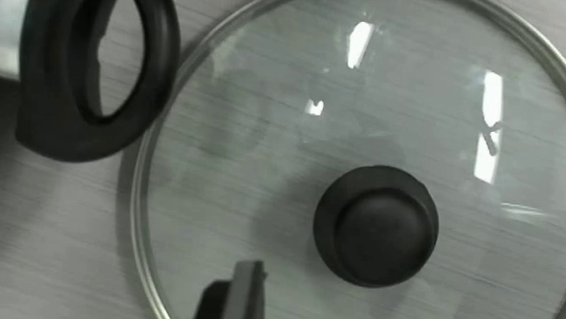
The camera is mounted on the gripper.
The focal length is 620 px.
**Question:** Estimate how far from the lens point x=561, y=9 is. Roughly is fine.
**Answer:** About 0.31 metres

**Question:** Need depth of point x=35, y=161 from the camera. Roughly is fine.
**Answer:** About 0.33 metres

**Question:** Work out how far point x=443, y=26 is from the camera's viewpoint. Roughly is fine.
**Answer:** About 0.32 metres

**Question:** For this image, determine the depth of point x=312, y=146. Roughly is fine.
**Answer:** About 0.32 metres

